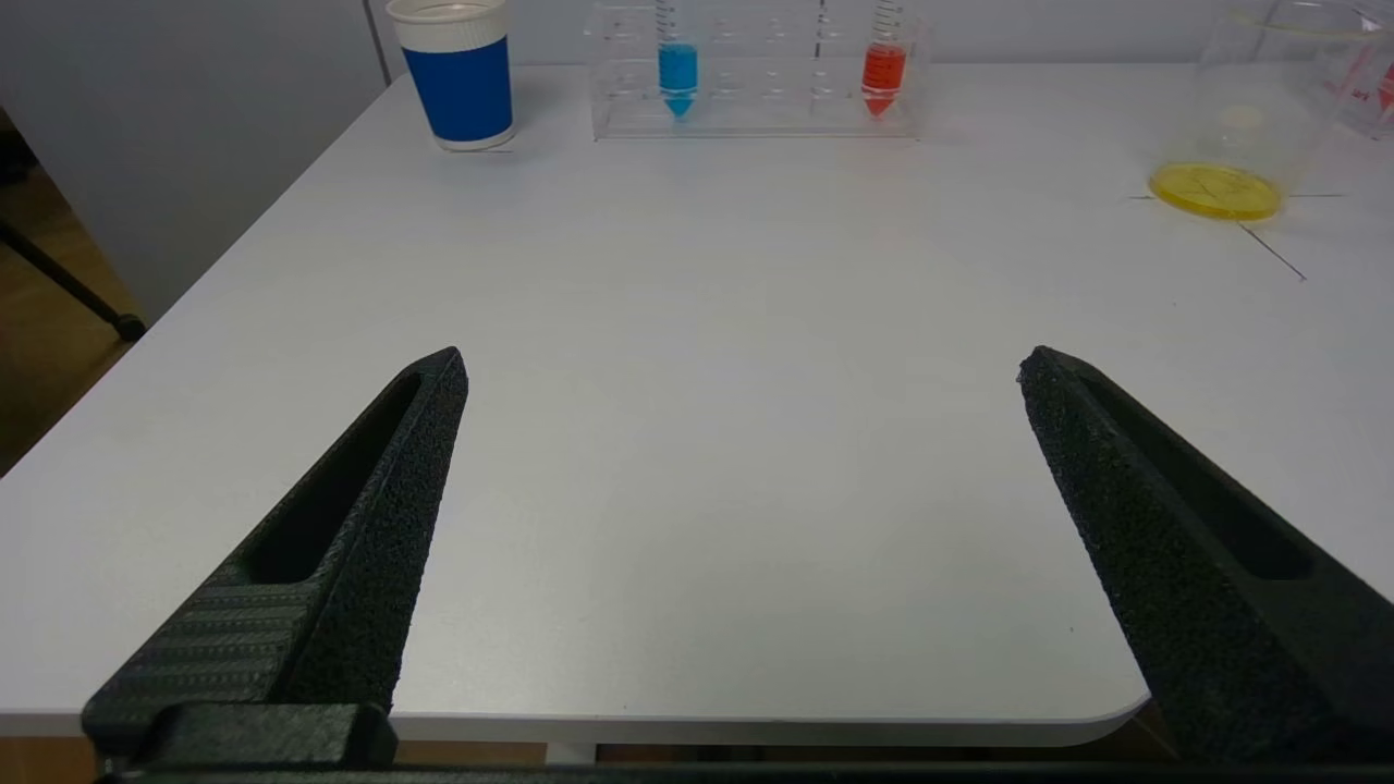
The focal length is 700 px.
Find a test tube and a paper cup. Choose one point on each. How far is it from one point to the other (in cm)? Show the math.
Test tube: at (883, 74), depth ≈ 52.0 cm
Paper cup: at (472, 77), depth ≈ 47.8 cm
Gap across the image ≈ 29.4 cm
Depth gap = 52.0 − 47.8 = 4.2 cm
Distance = √(gap across the image² + depth gap²) = √(29.4² + 4.2²) = 29.7 cm
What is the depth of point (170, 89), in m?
0.716
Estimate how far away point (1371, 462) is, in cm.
27.4
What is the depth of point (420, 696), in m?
0.213
